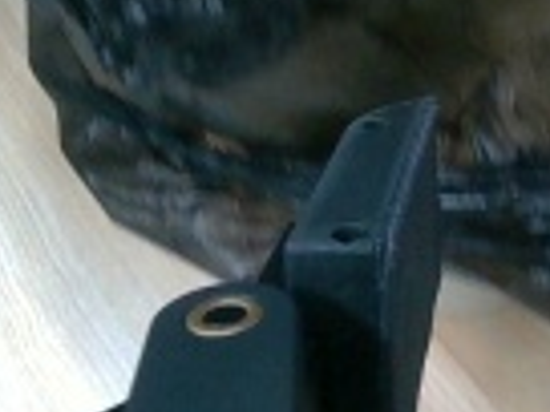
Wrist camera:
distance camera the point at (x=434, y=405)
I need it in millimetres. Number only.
221

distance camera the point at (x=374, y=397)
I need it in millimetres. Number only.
74

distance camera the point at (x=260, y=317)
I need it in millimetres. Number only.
70

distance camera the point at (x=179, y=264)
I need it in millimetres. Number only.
276

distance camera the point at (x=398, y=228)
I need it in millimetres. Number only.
74

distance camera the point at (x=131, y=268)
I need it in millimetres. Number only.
284

